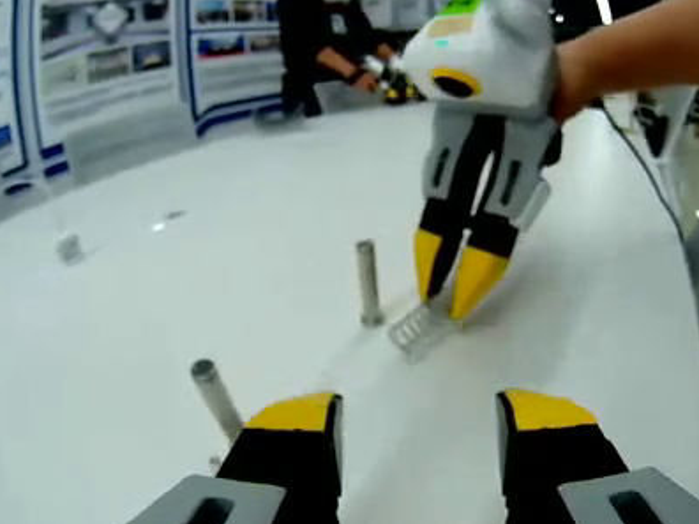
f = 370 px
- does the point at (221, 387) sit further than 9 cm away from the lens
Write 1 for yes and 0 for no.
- 1
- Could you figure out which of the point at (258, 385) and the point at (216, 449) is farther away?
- the point at (258, 385)
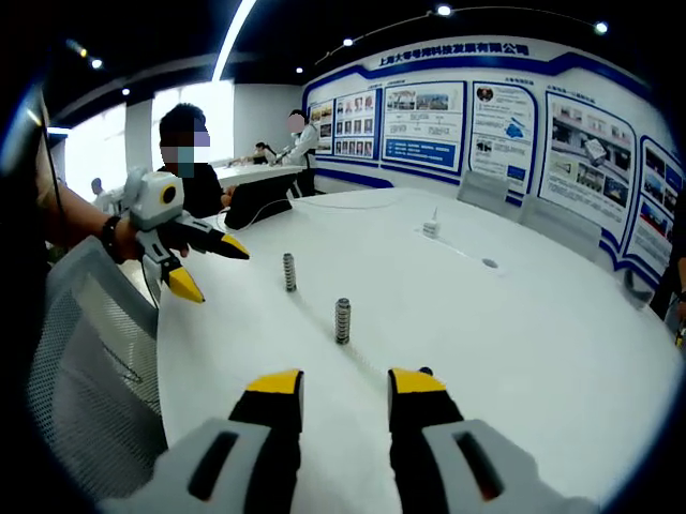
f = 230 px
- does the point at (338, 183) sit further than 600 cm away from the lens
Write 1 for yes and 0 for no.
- 0
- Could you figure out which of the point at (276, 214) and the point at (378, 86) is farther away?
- the point at (378, 86)
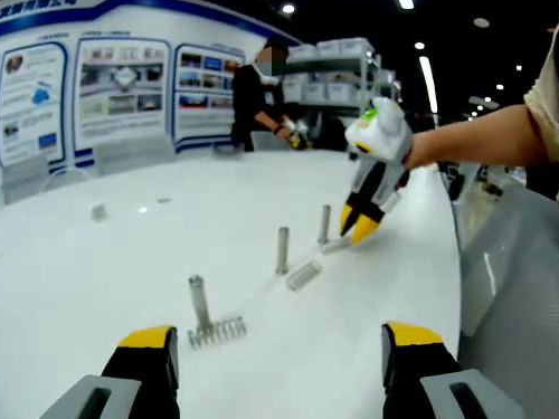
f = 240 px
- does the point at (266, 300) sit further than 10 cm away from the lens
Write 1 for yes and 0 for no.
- 1
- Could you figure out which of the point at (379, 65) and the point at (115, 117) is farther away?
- the point at (379, 65)
